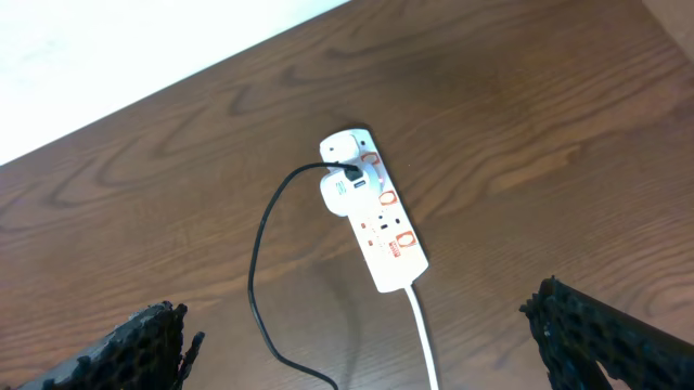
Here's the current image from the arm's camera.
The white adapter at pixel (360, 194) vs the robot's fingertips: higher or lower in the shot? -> higher
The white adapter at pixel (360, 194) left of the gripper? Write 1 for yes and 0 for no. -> 0
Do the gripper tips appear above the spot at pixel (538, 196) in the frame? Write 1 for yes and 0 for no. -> 0
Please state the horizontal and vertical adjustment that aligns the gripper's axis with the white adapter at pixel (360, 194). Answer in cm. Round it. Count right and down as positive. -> (2, 10)
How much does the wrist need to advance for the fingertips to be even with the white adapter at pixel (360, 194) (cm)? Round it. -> 29
